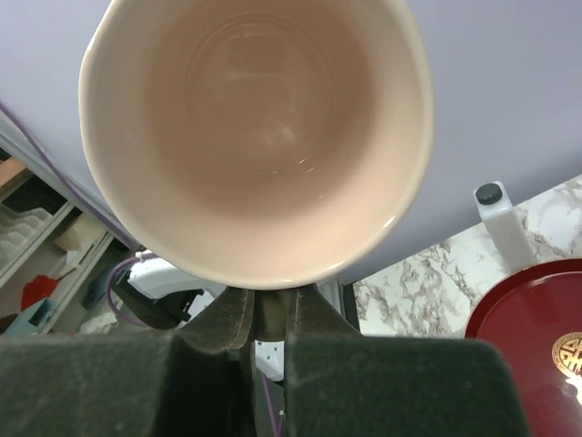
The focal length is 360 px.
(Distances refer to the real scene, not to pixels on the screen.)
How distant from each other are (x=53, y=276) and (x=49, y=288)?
0.090 metres

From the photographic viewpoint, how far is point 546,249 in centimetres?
61.4

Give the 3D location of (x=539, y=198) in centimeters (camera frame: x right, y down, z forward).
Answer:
(48.5, -4.4, 69.6)

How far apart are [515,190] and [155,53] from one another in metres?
0.806

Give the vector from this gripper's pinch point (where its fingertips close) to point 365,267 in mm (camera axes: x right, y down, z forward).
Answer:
(179, 93, 716)

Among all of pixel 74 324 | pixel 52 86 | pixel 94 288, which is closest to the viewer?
pixel 52 86

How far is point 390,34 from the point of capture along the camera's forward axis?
3.65 inches

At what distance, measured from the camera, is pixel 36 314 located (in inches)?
72.79

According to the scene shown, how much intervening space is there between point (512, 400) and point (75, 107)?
78.2 centimetres

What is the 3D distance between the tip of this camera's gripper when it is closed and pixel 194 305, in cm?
44.8

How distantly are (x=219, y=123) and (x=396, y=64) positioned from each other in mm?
70

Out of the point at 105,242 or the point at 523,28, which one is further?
the point at 105,242

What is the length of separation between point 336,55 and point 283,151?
1.61 inches

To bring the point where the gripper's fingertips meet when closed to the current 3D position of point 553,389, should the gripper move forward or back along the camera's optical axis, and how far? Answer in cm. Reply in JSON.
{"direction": "forward", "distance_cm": 32.3}

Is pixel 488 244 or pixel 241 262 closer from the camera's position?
pixel 241 262

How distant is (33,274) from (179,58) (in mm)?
2477

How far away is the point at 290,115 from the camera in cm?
14.1

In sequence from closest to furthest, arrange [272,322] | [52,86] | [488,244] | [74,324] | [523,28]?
[272,322]
[523,28]
[52,86]
[488,244]
[74,324]

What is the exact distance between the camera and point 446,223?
79.1 centimetres

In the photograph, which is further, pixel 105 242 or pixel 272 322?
pixel 105 242

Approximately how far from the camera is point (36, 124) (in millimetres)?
669

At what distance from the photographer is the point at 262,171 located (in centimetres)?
14.3

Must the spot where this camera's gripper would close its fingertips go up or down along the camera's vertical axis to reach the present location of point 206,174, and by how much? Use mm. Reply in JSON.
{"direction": "up", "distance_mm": 37}

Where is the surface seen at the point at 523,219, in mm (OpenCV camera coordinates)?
(445, -1, 684)

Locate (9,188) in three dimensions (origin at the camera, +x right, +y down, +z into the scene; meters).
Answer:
(-1.685, -0.192, 2.093)

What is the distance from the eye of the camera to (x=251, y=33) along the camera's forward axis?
0.421 feet

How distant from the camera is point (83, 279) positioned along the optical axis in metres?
2.123
